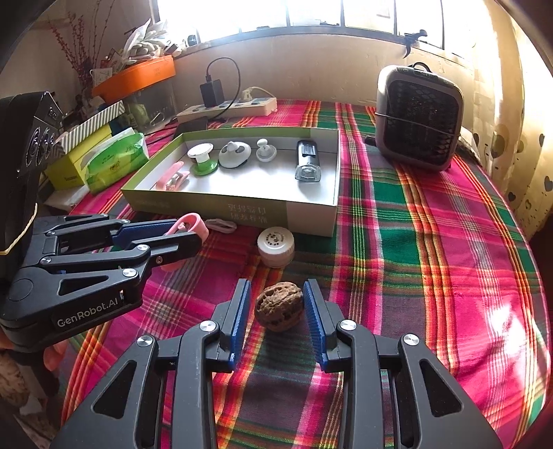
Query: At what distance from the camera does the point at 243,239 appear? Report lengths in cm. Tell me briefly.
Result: In camera coordinates, the point at 243,239 has a depth of 18.2 cm.
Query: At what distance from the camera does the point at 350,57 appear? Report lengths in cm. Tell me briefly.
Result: In camera coordinates, the point at 350,57 has a depth of 37.5 cm.
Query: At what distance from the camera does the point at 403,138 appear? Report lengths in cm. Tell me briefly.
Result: In camera coordinates, the point at 403,138 has a depth of 21.4 cm.
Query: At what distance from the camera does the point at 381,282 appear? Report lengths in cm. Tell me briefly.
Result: In camera coordinates, the point at 381,282 has a depth of 14.0 cm.
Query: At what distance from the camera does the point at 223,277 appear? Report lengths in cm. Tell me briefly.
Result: In camera coordinates, the point at 223,277 has a depth of 15.8 cm.
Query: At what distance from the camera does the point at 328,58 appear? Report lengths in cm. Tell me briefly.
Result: In camera coordinates, the point at 328,58 has a depth of 39.4 cm.
